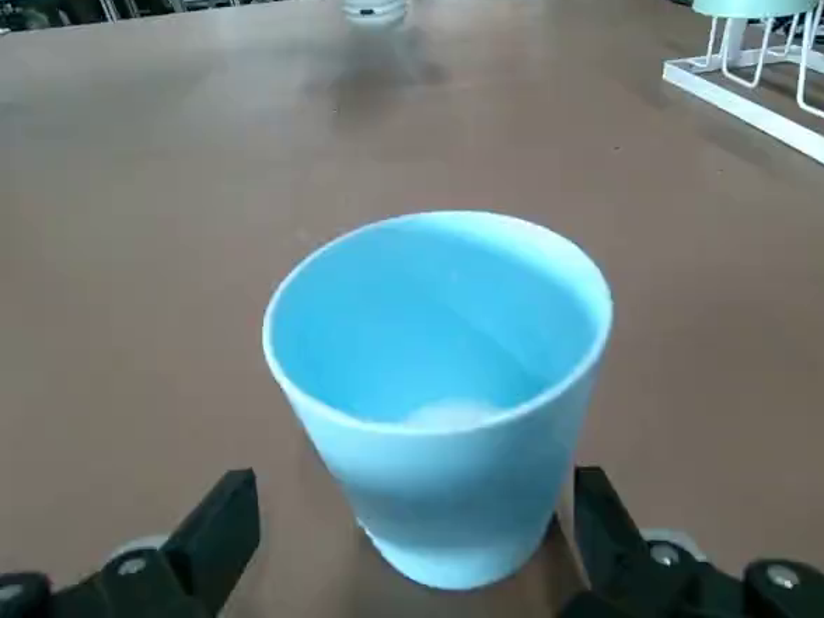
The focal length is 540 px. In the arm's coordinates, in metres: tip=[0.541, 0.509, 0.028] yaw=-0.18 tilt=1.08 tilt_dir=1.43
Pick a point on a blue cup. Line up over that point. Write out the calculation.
Blue cup: at (442, 394)
Going straight down, the gripper lands at: (428, 521)
Offset right in the picture ~ 0.006 m
Offset up in the picture ~ 0.031 m
Picture right, in the arm's axes = (cos(yaw), sin(yaw)) = (cos(-0.18), sin(-0.18)) = (0.984, -0.179)
Picture up, in the arm's axes = (-sin(yaw), cos(yaw)) = (0.179, 0.984)
Move = offset right * picture right + offset up * picture up = 0.006 * (0.984, -0.179) + 0.031 * (0.179, 0.984) = (0.011, 0.029) m
New position = tip + move = (0.541, 0.509) + (0.011, 0.029) = (0.552, 0.538) m
Distance to move = sqrt(0.011**2 + 0.029**2) = 0.031 m
Lined up already (within 0.02 m)? 0.031 >= 0.02, so no
